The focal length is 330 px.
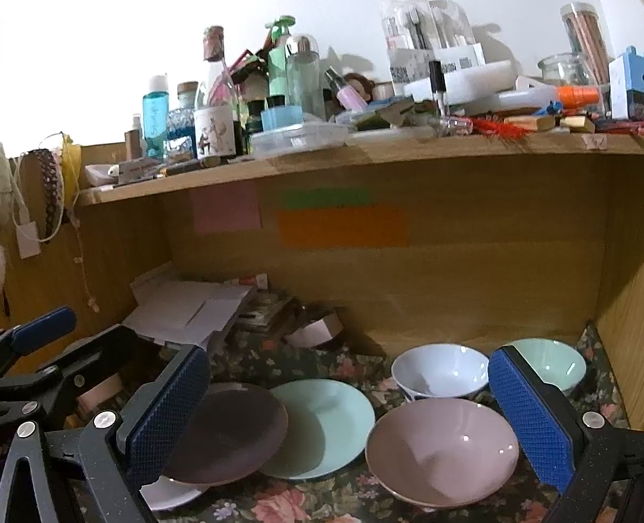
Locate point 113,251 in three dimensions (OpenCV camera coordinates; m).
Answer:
(-0.367, -0.017, 0.496)

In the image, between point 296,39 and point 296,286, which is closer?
point 296,39

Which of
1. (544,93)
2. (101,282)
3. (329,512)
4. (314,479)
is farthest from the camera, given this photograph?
(101,282)

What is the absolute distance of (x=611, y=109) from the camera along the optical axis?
0.234 m

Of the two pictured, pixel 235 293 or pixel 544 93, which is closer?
pixel 544 93

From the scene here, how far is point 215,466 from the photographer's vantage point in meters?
0.326

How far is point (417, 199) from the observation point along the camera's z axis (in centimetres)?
44.9

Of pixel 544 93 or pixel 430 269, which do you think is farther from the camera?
pixel 430 269

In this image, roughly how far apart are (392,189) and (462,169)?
105mm

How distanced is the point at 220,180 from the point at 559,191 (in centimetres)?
43.4

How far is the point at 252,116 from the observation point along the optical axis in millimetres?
338

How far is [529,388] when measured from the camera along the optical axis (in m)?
0.075

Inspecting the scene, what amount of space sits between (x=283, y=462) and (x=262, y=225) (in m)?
0.368

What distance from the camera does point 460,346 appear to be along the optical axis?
0.469m

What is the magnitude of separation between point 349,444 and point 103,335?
335 millimetres

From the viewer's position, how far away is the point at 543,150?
0.193 m

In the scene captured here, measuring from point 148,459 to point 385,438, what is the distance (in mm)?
318

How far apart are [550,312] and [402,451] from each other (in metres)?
0.315

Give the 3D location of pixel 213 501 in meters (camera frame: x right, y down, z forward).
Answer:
(-0.128, 0.268, 0.284)

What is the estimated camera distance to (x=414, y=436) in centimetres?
33.8

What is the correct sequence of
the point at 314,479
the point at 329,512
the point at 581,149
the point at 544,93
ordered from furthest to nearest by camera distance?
the point at 314,479
the point at 329,512
the point at 544,93
the point at 581,149

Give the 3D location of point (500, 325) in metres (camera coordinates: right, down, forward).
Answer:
(0.279, 0.102, 0.460)

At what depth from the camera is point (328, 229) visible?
1.675 feet
